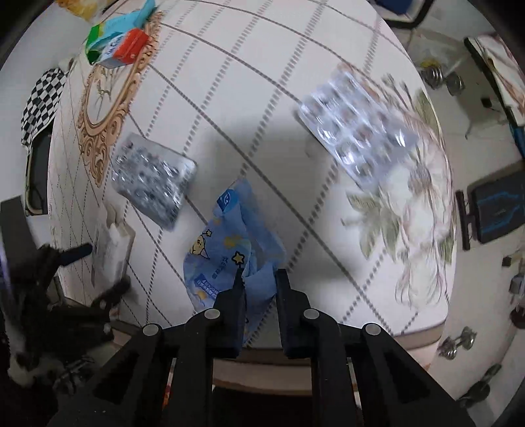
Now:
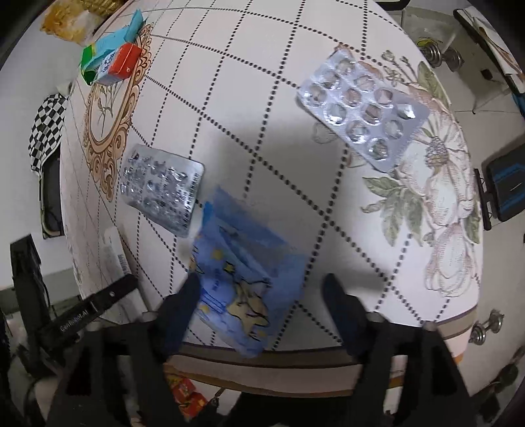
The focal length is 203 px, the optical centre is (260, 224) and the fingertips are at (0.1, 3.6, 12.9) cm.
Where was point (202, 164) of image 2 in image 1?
[195, 163]
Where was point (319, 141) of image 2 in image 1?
[310, 155]
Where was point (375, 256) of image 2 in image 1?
[350, 266]
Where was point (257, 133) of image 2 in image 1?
[251, 139]
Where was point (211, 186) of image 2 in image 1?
[202, 185]
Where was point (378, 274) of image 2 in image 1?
[351, 282]
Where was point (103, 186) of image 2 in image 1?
[93, 170]
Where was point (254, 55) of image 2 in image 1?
[260, 62]
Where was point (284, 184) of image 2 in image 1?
[272, 191]
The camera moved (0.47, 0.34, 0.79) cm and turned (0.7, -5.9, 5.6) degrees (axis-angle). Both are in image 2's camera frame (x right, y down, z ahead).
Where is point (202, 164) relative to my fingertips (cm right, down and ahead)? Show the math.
In image 1: (195, 163)
Lens distortion: too large to triangulate
Depth ~ 14.4 cm
Right of the camera ~ -4.3 cm
Down from the camera ~ -4.5 cm
Offset = (right, down, depth) - fingertips = (-4.3, -4.5, 14.4) - (0.1, 3.6, 12.9) = (-4.4, -8.1, 1.5) cm
Between the fingers? no
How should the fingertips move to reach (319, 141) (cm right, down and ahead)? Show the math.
In image 1: (310, 155)
Lens distortion: small
Without the rotation = (310, 155) rotated by (-0.7, 5.9, -5.6) degrees = (325, 150)
Disparity in y = 150 - 141 = 9 px, too small to triangulate
Depth ~ 11.3 cm
Right of the camera ~ 3.6 cm
Down from the camera ~ -5.1 cm
Offset = (right, down, depth) - fingertips = (3.6, -5.1, 11.3) - (0.1, 3.6, 12.9) = (3.5, -8.7, -1.6) cm
Between the fingers? no
